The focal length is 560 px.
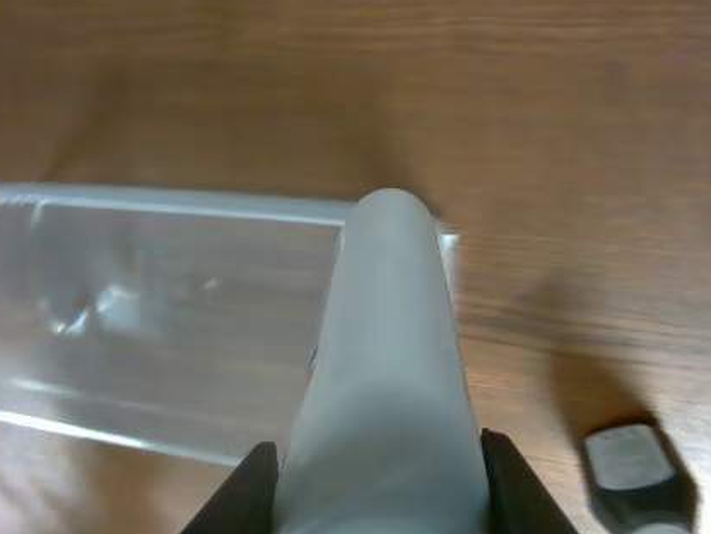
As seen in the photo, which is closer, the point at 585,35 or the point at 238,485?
the point at 238,485

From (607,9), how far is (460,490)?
0.946ft

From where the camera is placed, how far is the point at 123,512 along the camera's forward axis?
0.446 m

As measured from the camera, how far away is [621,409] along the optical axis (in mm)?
329

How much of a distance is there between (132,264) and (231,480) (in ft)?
1.111

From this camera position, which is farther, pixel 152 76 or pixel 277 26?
pixel 152 76

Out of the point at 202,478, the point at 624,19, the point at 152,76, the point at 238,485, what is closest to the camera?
the point at 238,485

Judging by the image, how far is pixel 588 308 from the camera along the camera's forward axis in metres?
0.320

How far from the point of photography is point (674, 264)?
0.994 ft

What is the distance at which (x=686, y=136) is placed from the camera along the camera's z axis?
28.7 cm

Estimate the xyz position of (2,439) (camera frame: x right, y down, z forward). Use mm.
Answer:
(-295, 144, 459)

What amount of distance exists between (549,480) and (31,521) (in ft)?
1.412

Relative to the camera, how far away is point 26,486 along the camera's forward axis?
465 mm

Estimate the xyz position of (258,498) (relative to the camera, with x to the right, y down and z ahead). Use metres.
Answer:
(-0.013, 0.031, 0.075)

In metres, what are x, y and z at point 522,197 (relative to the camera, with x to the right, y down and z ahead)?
(0.094, -0.039, 0.314)

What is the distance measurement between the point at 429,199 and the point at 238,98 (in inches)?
5.21

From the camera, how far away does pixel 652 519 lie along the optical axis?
0.252m

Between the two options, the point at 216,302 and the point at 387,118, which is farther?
the point at 216,302

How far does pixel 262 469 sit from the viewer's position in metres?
0.081

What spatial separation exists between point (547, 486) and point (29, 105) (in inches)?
16.81

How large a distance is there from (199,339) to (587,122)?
0.281m

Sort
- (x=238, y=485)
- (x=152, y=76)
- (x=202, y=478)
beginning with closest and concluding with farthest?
(x=238, y=485) → (x=152, y=76) → (x=202, y=478)

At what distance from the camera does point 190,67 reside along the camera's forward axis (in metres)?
0.342
